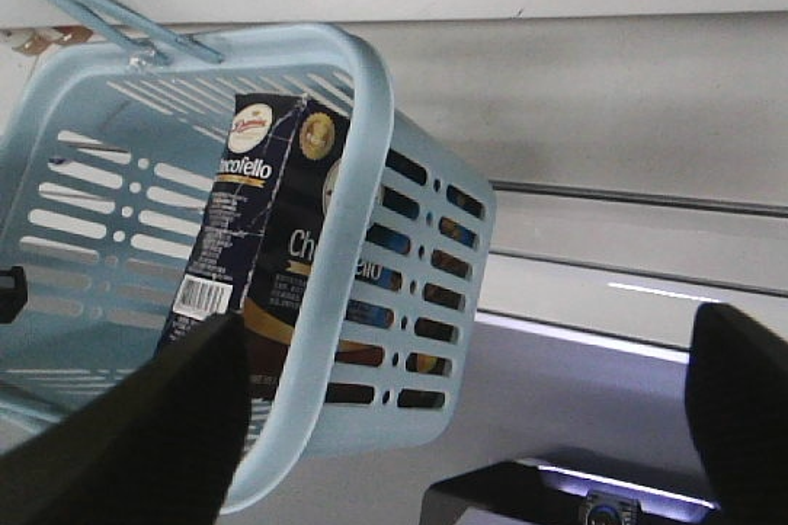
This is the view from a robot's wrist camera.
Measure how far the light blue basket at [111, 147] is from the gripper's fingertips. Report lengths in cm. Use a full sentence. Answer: Measured at the fingertips, my distance to the light blue basket at [111, 147] is 39.6 centimetres.
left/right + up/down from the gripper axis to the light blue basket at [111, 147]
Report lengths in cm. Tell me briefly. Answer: Go 21.5 centimetres to the left and 7.1 centimetres down.
